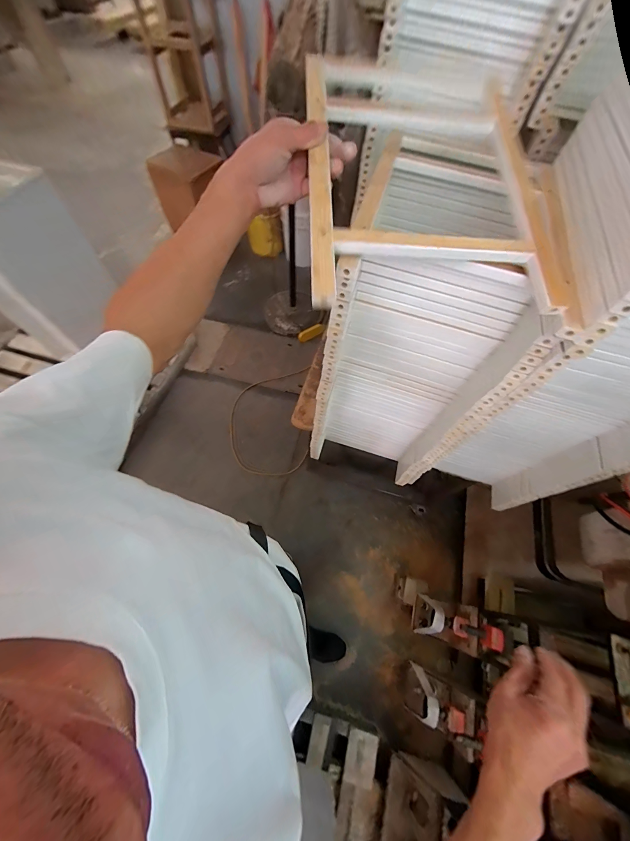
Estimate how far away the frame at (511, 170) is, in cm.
36.7
